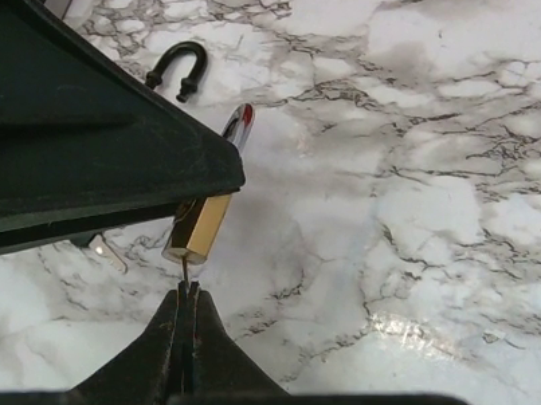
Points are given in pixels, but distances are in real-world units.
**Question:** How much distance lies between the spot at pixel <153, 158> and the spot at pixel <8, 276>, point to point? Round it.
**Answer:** roughly 22 cm

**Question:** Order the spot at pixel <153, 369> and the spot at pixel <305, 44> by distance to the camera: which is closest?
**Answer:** the spot at pixel <153, 369>

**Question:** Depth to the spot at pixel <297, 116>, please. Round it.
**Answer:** roughly 28 cm

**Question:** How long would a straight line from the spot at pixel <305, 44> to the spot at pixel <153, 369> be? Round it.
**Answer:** roughly 24 cm

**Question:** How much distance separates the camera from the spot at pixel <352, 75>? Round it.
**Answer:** roughly 27 cm

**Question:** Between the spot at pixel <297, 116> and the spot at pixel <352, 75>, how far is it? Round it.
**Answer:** roughly 3 cm

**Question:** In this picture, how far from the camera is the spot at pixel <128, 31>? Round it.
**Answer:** roughly 35 cm

